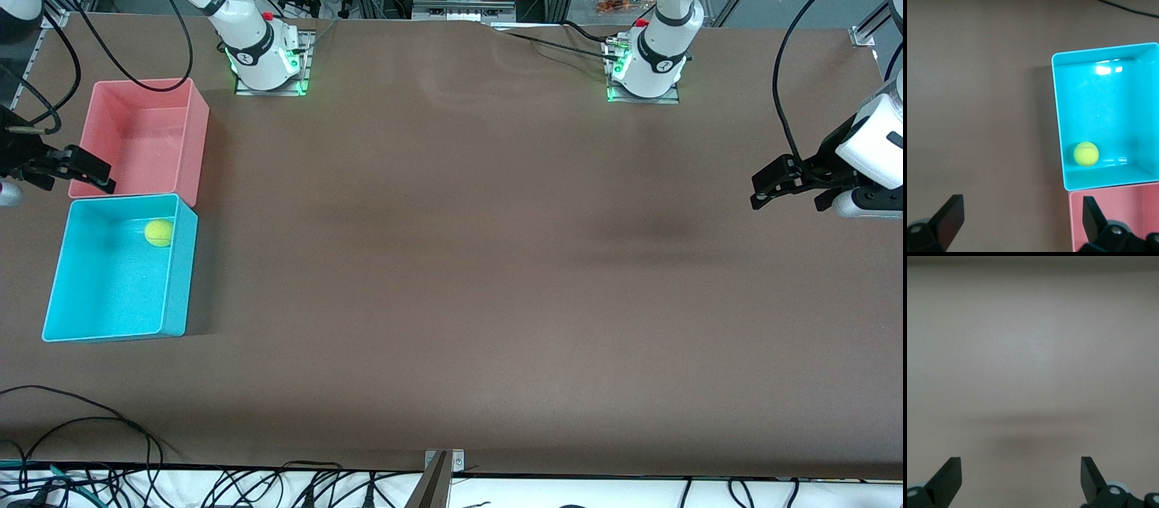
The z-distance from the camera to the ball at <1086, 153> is 50.6 cm.
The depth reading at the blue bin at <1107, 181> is 48.9 cm.
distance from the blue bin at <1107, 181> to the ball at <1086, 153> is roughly 8.2 cm
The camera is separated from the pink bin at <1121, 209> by 58.0 cm.
